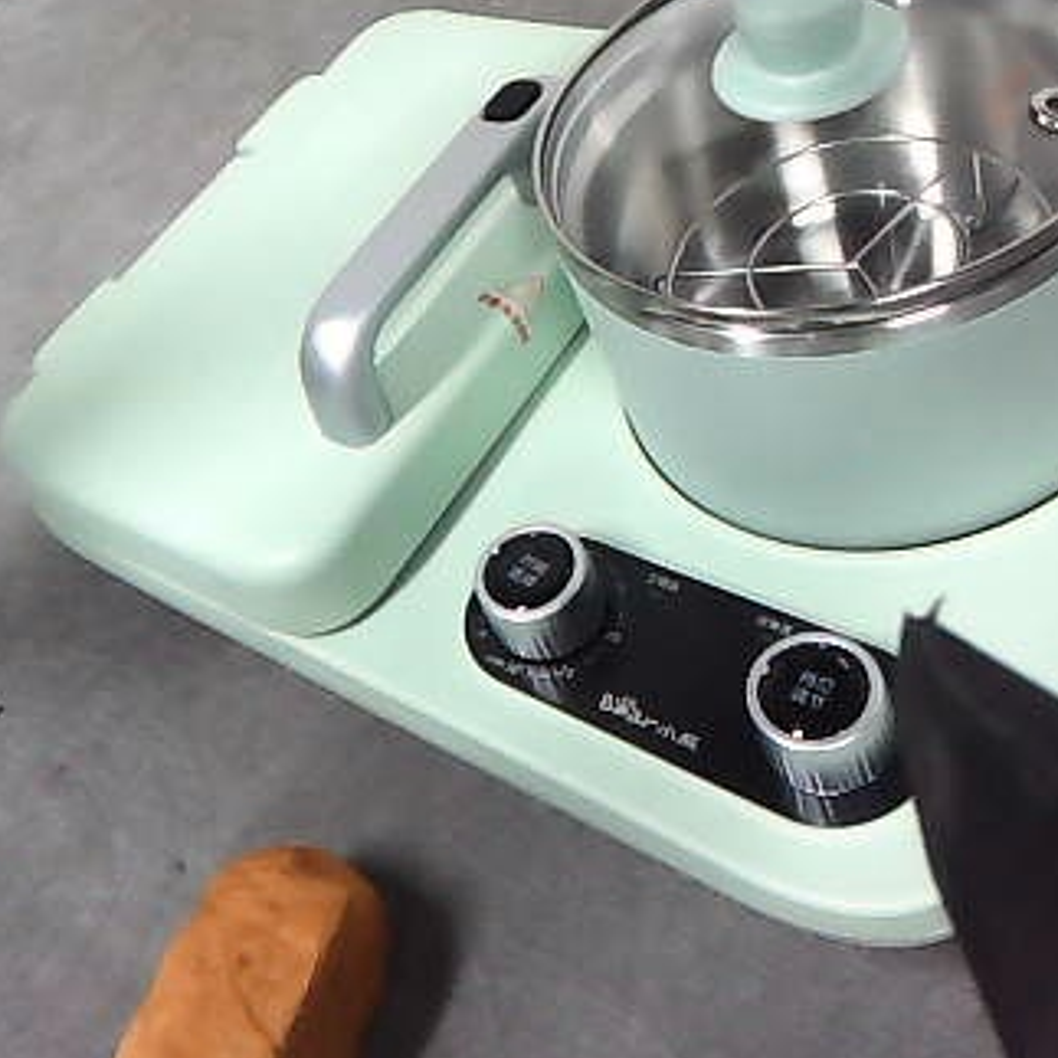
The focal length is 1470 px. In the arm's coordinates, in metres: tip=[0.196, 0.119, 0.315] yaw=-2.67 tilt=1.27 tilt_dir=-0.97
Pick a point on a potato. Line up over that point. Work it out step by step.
Potato: pixel (257, 984)
Spot straight below the gripper: below the image
Offset right in the image ≈ -0.140 m
Offset up in the image ≈ 0.110 m
Image right, in the arm's axes = (cos(yaw), sin(yaw)) = (cos(-2.67), sin(-2.67)) = (-0.891, -0.454)
Image up, in the arm's axes = (-sin(yaw), cos(yaw)) = (0.454, -0.891)
Move = offset right × image right + offset up × image up = -0.140 × (-0.891, -0.454) + 0.110 × (0.454, -0.891) = (0.175, -0.034) m
Goal = tip + move = (0.196, 0.119) + (0.175, -0.034) = (0.371, 0.085) m
Distance to move = √(0.175² + (-0.034)²) = 0.178 m
Already lined up (within 0.02 m)? 0.178 ≥ 0.02, so no
